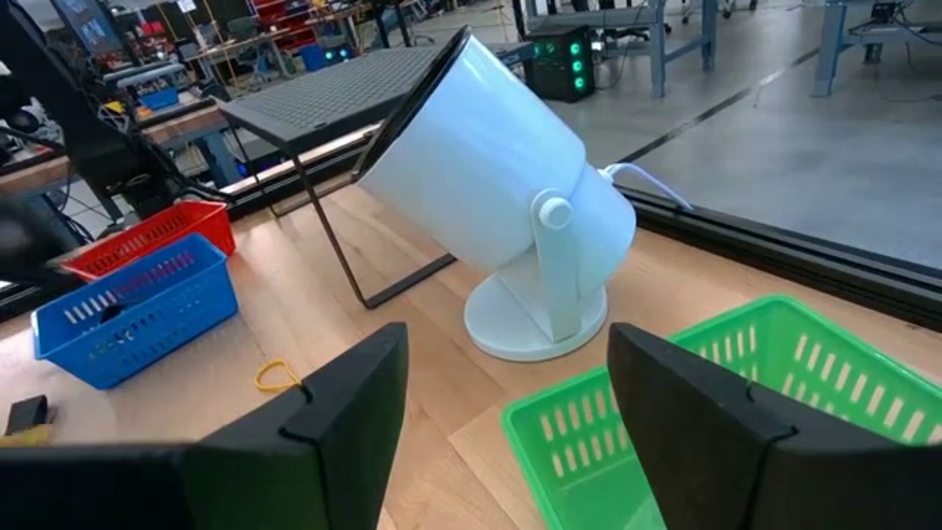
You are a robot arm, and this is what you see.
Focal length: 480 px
Toward the blue basket @ (171, 293): does the white cup-like lamp @ (473, 162) go closer to the camera or farther from the camera?

farther

Going by the photo, to move the blue basket @ (171, 293) to where the white cup-like lamp @ (473, 162) is, would you go right or left?

right

Thinking about the green basket @ (786, 348), would the blue basket @ (171, 293) need to go farther away from the camera or closer to the camera to end up in the same spot?

closer

Toward which side of the frame must the green basket @ (786, 348) be moved to get to the white cup-like lamp @ (473, 162)? Say left or right.

left

The gripper should steer clear of the white cup-like lamp @ (473, 162). Does that mean moving down or up in the image?

down

Which way, up or down in the image, would the green basket @ (786, 348) have to slide to end up at the white cup-like lamp @ (473, 162)?

up

